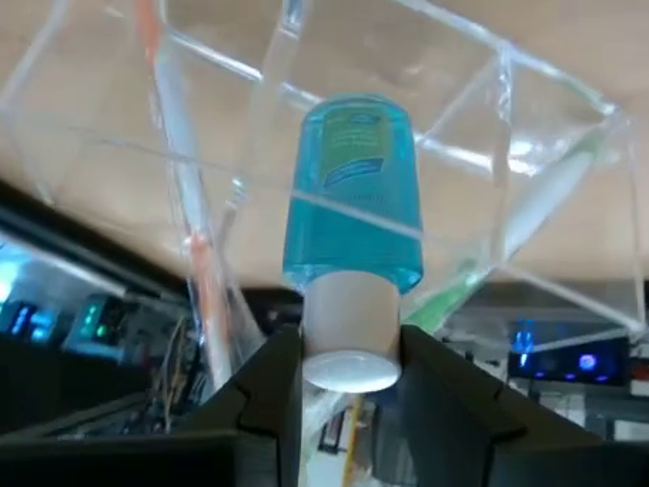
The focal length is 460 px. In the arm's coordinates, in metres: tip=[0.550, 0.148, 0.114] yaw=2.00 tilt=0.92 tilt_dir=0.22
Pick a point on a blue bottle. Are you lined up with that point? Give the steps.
Blue bottle: at (354, 193)
Going straight down, the gripper lands at: (393, 171)
Offset right in the image ~ -0.009 m
Offset up in the image ~ 0.007 m (measured in the arm's xy plane; from this camera angle, the point appears below the landing spot)
Image right, in the arm's axes = (cos(yaw), sin(yaw)) = (cos(2.00), sin(2.00)) = (-0.416, 0.909)
Image up, in the arm's axes = (-sin(yaw), cos(yaw)) = (-0.909, -0.416)
Move = offset right * image right + offset up * image up = -0.009 * (-0.416, 0.909) + 0.007 * (-0.909, -0.416) = (-0.003, -0.011) m
Target = tip + move = (0.550, 0.148) + (-0.003, -0.011) = (0.547, 0.137) m
Distance to move = sqrt((-0.003)**2 + (-0.011)**2) = 0.011 m
Lined up (within 0.02 m)? 0.011 < 0.02, so yes
